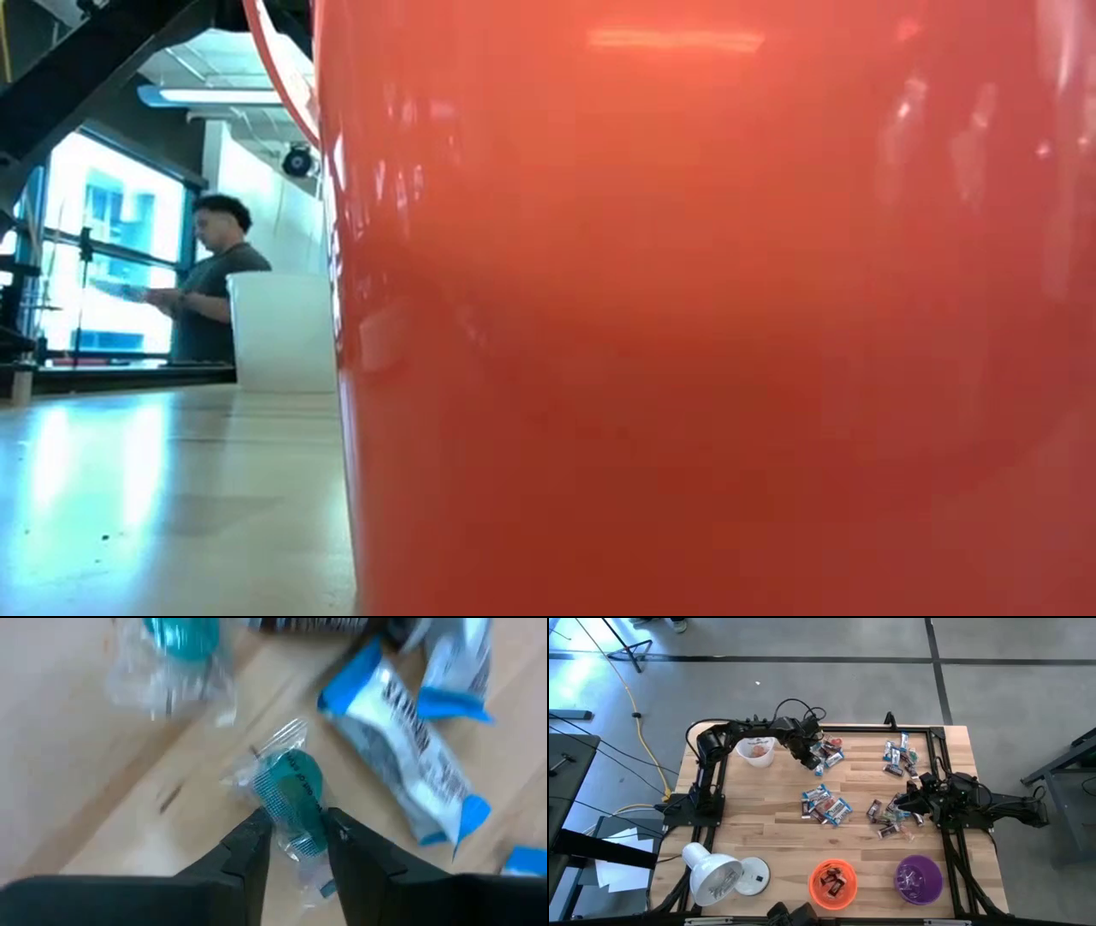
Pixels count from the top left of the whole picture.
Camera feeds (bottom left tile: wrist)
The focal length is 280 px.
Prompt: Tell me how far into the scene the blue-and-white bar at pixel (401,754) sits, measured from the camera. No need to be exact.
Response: 9 cm

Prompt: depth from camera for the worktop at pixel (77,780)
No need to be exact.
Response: 9 cm

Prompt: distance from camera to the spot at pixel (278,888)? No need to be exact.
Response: 11 cm

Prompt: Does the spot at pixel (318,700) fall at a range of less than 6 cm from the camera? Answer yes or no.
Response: no

